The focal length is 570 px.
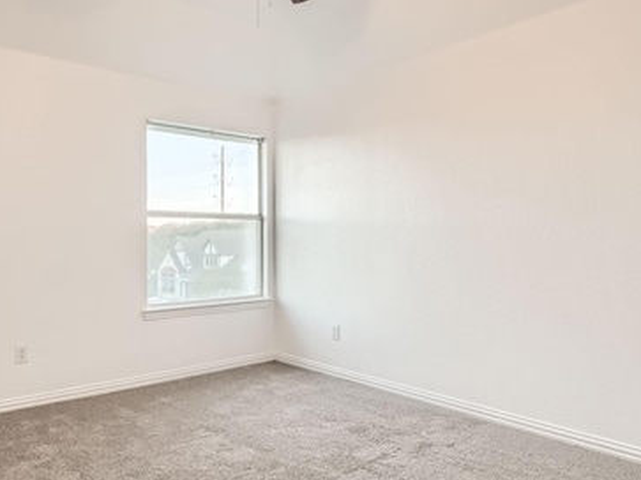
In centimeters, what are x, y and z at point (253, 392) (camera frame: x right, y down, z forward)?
(-49, 110, 406)

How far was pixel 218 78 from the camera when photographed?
4510 mm

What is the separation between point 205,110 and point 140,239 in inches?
47.0

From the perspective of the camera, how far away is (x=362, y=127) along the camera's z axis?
4.38 m

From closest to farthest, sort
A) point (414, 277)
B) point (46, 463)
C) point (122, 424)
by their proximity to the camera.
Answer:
point (46, 463) → point (122, 424) → point (414, 277)

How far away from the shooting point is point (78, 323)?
386cm

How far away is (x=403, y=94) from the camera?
4114 mm

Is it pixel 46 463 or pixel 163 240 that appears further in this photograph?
pixel 163 240

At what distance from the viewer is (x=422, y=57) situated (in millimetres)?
3988

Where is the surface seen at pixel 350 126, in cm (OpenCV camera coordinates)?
(22, -88, 447)

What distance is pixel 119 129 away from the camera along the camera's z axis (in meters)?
4.07

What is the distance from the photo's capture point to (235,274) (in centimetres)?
496

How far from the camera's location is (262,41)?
4305 mm

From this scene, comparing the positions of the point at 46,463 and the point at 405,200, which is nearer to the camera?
the point at 46,463

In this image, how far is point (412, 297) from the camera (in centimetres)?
407

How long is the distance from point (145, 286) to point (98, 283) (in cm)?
38

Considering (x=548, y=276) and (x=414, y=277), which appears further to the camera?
(x=414, y=277)

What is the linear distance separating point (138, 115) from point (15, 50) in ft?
3.05

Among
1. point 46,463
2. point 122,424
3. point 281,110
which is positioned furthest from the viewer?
point 281,110

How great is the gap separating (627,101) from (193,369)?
345 centimetres

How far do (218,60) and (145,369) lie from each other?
7.92ft

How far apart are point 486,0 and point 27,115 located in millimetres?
2925

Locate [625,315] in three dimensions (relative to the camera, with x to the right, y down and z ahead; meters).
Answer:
(1.58, 0.39, 3.11)
